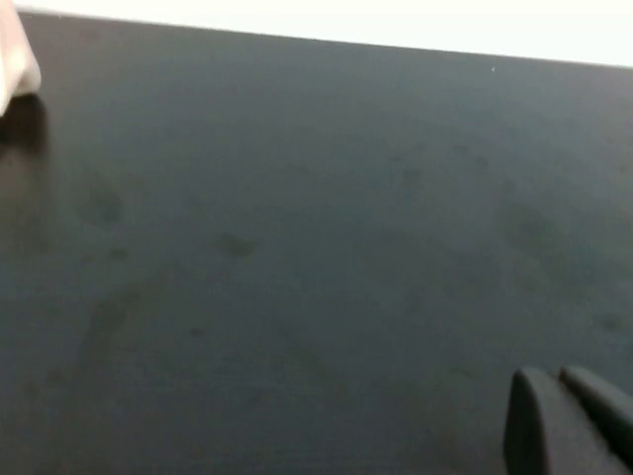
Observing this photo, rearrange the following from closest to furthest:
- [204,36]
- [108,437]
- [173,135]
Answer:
[108,437]
[173,135]
[204,36]

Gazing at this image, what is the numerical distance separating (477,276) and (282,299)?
0.401ft

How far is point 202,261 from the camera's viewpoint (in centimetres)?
34.5

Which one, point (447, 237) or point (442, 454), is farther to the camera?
point (447, 237)

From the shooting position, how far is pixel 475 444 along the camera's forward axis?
27.8 cm

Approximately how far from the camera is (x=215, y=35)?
0.58 m

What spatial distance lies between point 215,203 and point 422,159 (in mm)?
168

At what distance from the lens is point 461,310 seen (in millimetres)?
342

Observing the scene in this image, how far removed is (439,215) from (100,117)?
0.26 metres

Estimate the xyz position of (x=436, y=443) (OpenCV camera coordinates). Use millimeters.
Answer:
(56, 89, 276)

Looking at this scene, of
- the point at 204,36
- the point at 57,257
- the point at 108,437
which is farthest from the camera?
the point at 204,36

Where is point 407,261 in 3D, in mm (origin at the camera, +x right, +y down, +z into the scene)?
(57, 7, 368)

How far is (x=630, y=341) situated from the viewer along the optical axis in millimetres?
340

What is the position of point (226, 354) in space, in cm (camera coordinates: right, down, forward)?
(-4.4, 5.2, 29.9)

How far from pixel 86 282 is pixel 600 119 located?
46.4 cm

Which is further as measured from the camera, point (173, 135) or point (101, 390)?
point (173, 135)

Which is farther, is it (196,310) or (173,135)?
(173,135)

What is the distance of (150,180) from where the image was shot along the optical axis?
0.40 metres

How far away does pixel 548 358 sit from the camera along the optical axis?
1.062ft

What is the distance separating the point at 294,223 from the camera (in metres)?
0.38

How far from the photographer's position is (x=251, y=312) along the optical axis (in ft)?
1.05

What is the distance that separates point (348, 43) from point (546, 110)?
0.668 feet

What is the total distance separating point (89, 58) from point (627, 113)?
0.49 m
